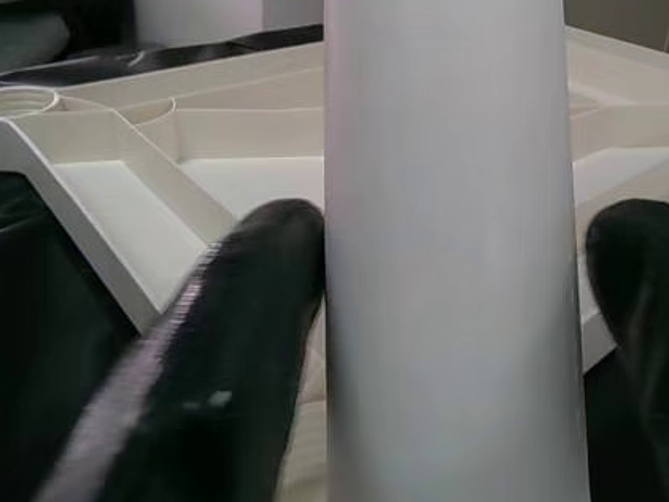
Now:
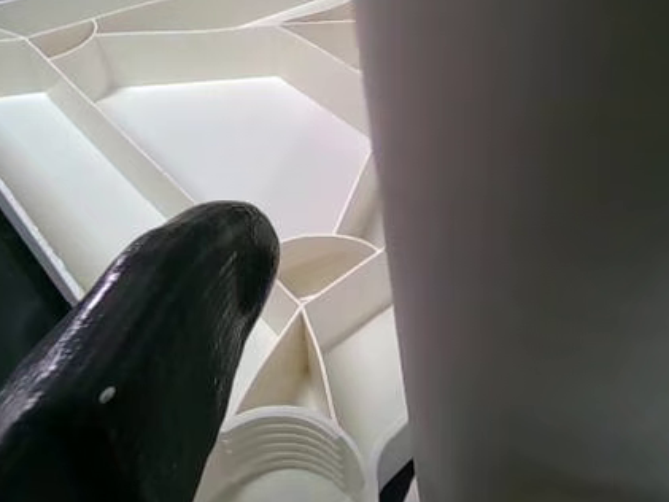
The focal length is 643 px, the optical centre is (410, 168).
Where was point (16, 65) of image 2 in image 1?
[103, 133]
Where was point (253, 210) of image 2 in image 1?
on the gripper
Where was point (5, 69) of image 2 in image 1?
[93, 135]
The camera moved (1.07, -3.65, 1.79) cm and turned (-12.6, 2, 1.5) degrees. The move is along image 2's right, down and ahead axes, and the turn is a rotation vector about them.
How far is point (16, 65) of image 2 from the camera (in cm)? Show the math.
Same point in image 1: (103, 133)
Lens distortion: small
Corrected for the turn = (103, 133) rotated by (12.6, -2, -1.5) degrees = (60, -6)
Disparity in y = -6 - 65 = -71 px
Pixels from centre = -6 - 168 = -174 px
Depth = (focal length · move down - pixels from centre · move ahead) / disparity = (643 · (-3.65) - (-174) · 1.79) / (-71) = (-2346.95 - (-311.46)) / (-71) = -2035.49 / (-71) = 28.7 cm
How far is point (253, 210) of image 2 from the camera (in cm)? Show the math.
Same point in image 1: it moves with the camera, so can't triangulate
Depth by eye ≈ 9.6 cm
